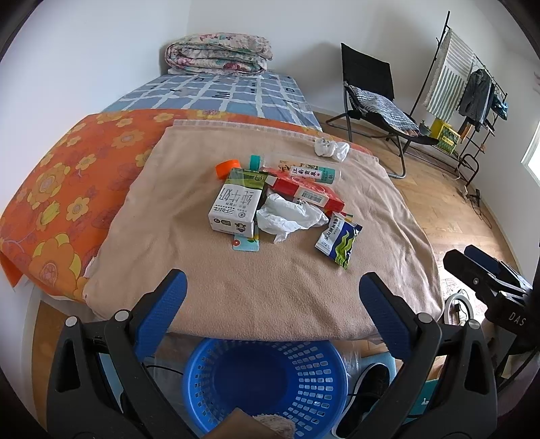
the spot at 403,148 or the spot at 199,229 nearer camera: The spot at 199,229
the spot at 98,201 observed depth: 30.9 centimeters
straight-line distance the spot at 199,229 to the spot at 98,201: 23.9 centimeters
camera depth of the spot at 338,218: 36.3 centimeters
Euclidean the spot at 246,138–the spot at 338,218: 30.6 centimeters
